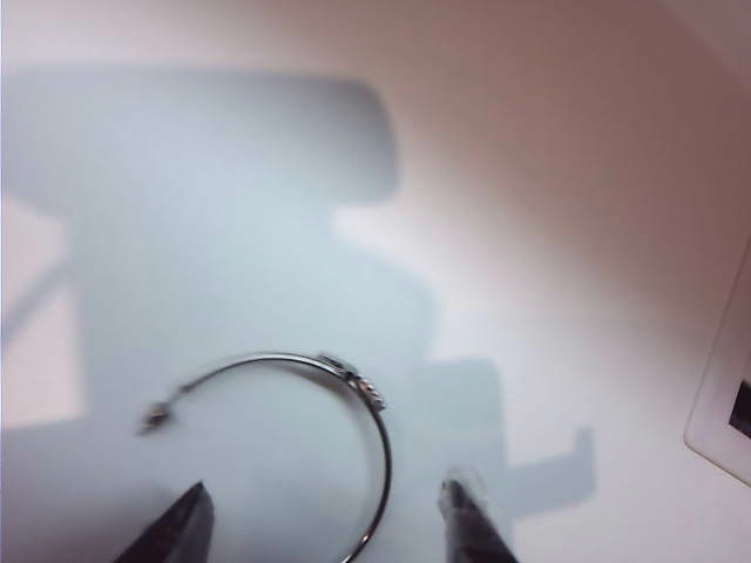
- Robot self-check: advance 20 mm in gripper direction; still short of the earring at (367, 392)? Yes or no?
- yes
